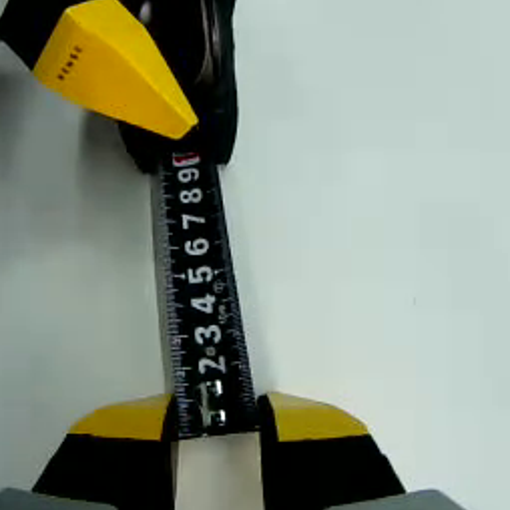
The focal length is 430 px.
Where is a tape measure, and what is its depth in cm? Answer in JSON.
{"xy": [205, 350], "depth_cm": 11.7}
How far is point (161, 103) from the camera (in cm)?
12.1
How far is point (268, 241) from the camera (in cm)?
15.2
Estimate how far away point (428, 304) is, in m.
0.134
